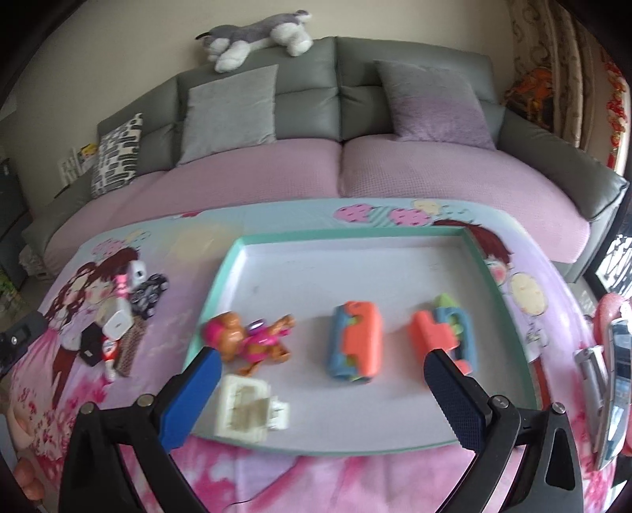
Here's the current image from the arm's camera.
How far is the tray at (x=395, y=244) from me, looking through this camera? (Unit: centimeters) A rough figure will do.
It's about 29 cm away.
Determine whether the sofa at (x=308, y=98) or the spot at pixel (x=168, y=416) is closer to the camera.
The spot at pixel (x=168, y=416) is closer to the camera.
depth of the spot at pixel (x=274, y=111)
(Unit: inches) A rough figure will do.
31 in, roughly.
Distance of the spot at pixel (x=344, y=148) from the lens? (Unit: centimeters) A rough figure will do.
Somewhere near 79 cm.
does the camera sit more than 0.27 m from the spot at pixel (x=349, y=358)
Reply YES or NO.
NO.
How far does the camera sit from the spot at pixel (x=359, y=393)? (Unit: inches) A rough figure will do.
About 7 in from the camera.
